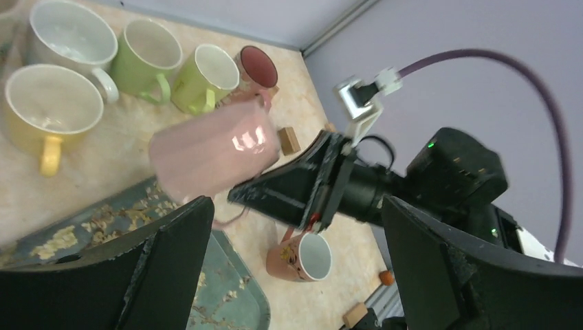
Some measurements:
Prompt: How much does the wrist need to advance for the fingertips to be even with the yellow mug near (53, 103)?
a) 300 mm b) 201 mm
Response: b

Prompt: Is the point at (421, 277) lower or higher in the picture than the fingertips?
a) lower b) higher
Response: a

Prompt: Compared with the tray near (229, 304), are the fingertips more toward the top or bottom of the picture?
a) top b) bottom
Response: a

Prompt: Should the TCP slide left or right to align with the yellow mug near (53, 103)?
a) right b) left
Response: b

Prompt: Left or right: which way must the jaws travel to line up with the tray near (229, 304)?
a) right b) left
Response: b

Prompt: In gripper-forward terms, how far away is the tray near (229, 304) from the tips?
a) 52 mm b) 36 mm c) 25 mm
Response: a

